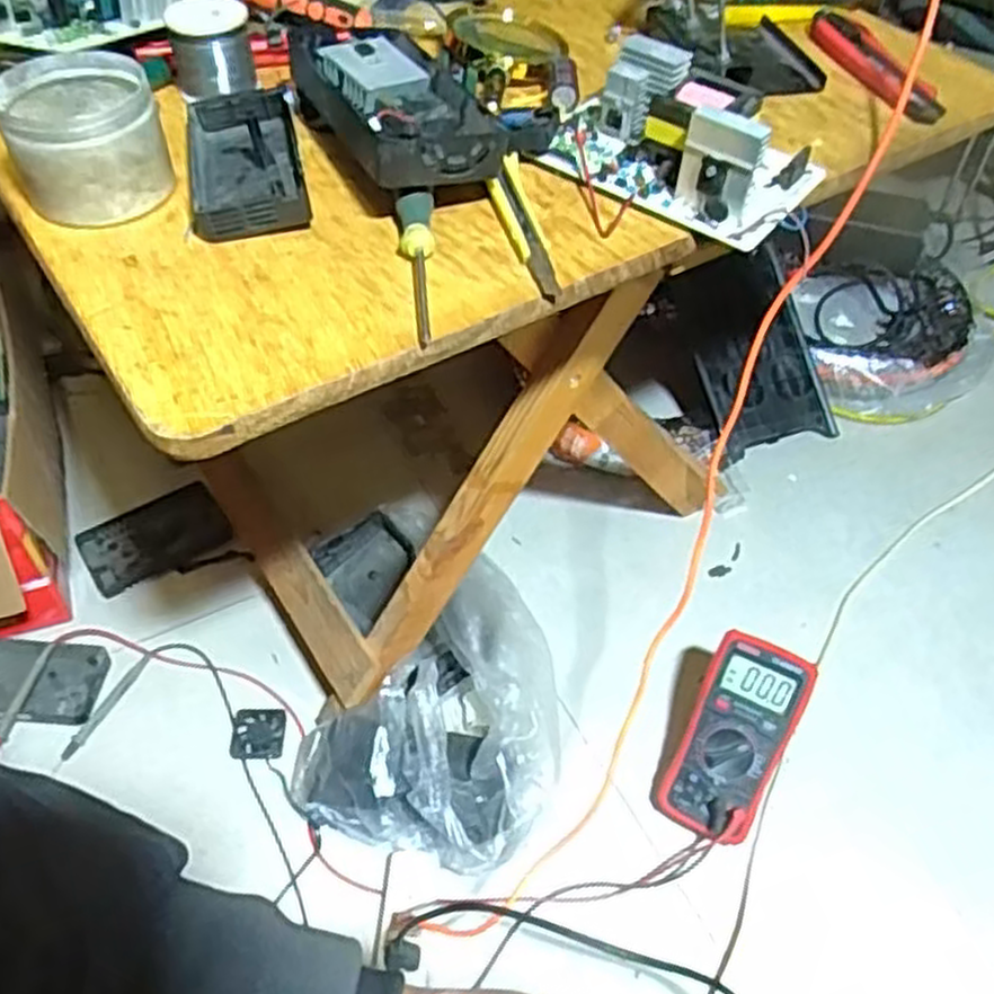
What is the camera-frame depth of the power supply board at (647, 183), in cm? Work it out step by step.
Opposite edges: (583, 101), (805, 199)
Real span parallel to the image plane ~ 14.8 cm
Span in pixels = sqrt((805 - 583)**2 + (199 - 101)**2) = 243 px
Focal length ~ 890 px
Distance = focal length * real span / span in pixels = 890 * 14.8 / 243 = 54.2 cm
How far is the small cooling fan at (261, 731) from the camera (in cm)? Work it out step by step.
Opposite edges: (231, 735), (285, 735)
Real span parallel to the image plane ~ 5.4 cm
Span in pixels = 285 - 231 = 54 px
Distance = focal length * real span / span in pixels = 890 * 5.4 / 54 = 89.0 cm
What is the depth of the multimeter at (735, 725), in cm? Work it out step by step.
Opposite edges: (777, 645), (692, 832)
Real span parallel to the image plane ~ 19.2 cm
Span in pixels = sqrt((777 - 692)**2 + (832 - 645)**2) = 205 px
Distance = focal length * real span / span in pixels = 890 * 19.2 / 205 = 83.4 cm
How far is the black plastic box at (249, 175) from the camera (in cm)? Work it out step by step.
Opposite edges: (228, 95), (253, 237)
Real span parallel to the image plane ~ 8.7 cm
Span in pixels = sqrt((253 - 228)**2 + (237 - 95)**2) = 144 px
Distance = focal length * real span / span in pixels = 890 * 8.7 / 144 = 53.8 cm
